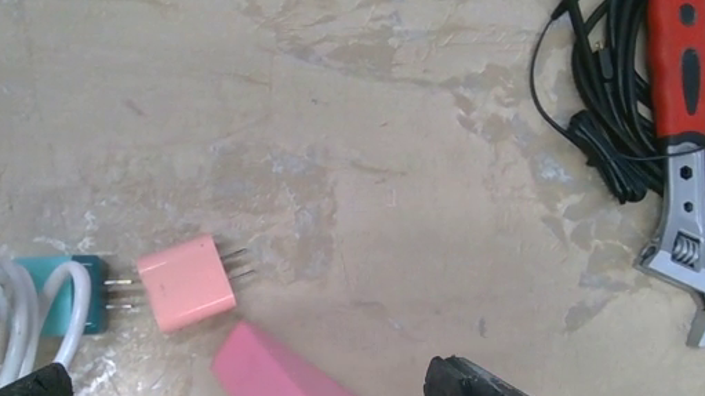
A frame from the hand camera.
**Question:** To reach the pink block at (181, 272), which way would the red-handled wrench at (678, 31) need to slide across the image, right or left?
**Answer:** left

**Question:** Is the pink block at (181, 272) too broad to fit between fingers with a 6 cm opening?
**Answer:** no

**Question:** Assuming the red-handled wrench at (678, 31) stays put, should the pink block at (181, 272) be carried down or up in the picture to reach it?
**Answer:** up

